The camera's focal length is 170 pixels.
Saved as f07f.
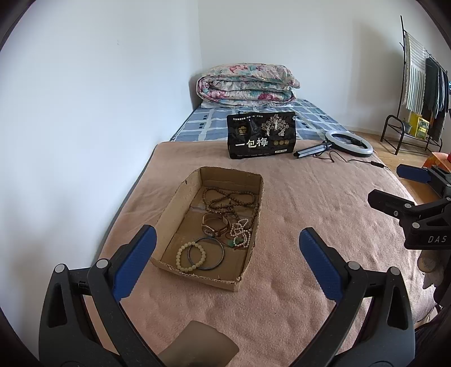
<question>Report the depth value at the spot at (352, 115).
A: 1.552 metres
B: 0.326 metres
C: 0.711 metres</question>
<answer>A</answer>
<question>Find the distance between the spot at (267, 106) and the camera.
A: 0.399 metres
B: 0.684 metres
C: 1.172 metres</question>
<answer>C</answer>
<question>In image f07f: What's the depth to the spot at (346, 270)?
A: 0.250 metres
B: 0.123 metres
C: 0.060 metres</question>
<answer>C</answer>
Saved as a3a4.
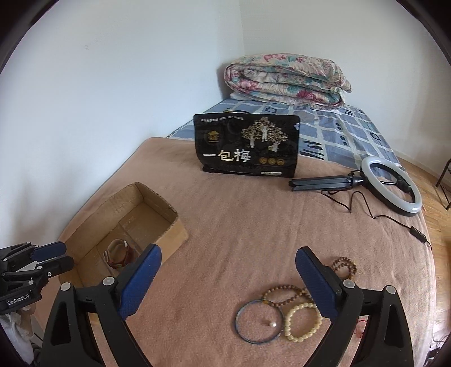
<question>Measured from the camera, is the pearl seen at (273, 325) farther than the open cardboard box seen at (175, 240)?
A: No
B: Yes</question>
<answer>A</answer>
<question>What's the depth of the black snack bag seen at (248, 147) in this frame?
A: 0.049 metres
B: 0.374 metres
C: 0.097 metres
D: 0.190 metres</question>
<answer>B</answer>
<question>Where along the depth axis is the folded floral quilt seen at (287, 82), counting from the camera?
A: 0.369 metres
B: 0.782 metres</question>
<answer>B</answer>
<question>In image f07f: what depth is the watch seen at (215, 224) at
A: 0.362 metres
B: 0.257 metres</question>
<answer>A</answer>
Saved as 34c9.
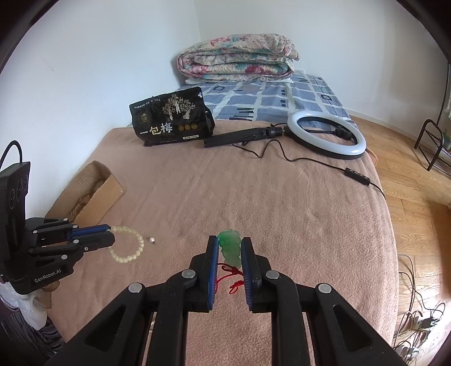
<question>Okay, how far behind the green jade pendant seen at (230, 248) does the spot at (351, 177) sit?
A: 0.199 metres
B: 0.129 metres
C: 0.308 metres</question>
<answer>A</answer>
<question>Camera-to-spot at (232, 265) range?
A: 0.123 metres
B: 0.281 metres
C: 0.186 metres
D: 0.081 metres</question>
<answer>A</answer>
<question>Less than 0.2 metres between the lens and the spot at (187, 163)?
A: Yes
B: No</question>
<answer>B</answer>
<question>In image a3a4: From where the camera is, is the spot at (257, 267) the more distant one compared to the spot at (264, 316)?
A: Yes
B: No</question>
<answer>A</answer>
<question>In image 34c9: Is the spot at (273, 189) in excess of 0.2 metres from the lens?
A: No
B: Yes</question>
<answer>B</answer>
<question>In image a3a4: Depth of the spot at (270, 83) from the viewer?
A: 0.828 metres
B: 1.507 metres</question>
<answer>A</answer>
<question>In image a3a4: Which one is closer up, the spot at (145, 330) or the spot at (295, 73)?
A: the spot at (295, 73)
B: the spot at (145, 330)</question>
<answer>B</answer>
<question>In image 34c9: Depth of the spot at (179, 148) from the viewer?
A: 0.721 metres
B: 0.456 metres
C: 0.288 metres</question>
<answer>B</answer>
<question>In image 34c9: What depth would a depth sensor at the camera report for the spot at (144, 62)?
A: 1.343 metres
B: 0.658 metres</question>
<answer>B</answer>
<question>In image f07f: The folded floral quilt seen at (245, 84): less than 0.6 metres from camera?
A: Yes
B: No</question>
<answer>B</answer>
